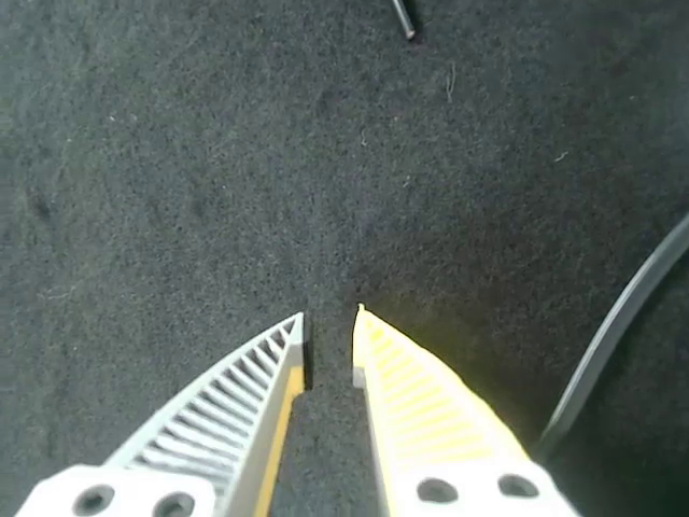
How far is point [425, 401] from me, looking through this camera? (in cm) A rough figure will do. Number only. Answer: 9
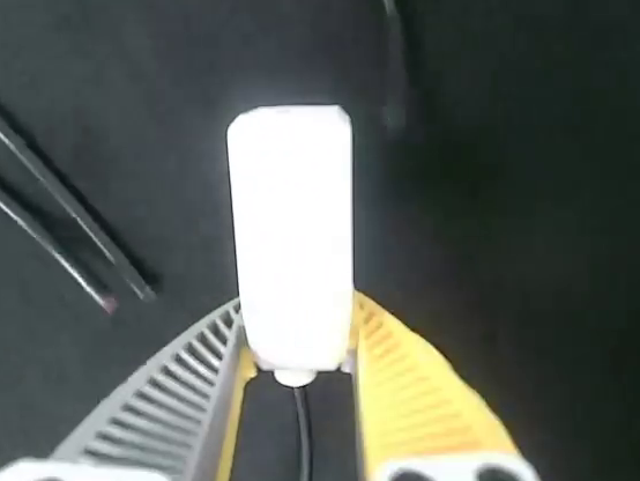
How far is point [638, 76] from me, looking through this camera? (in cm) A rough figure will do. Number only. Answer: 15
